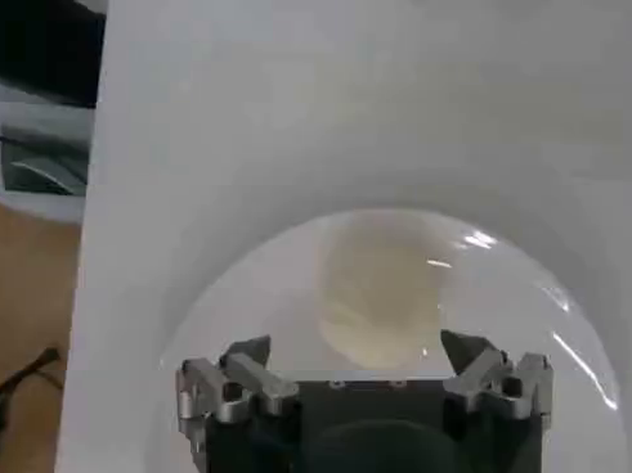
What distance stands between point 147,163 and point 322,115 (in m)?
0.126

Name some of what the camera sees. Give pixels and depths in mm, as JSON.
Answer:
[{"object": "baozi", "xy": [380, 300], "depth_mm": 282}]

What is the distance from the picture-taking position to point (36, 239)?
1.080m

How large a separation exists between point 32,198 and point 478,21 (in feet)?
2.846

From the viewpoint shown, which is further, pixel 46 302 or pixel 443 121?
pixel 46 302

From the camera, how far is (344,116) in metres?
0.291

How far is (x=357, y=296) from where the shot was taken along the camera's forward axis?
0.282 meters

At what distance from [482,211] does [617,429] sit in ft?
0.554

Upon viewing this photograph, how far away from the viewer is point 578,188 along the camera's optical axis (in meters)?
0.283

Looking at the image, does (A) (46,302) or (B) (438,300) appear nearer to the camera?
(B) (438,300)

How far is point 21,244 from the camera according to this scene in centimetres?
108.2

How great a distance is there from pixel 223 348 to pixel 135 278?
0.080 m

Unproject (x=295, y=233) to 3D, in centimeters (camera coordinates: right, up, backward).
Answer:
(-1.3, 0.2, -27.0)

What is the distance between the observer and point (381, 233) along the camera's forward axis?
27.1cm

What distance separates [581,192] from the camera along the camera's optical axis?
0.927 ft

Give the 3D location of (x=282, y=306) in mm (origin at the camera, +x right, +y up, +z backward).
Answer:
(-22, -47, -282)

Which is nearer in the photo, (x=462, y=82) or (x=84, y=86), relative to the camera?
(x=462, y=82)

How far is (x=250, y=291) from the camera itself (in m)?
0.276
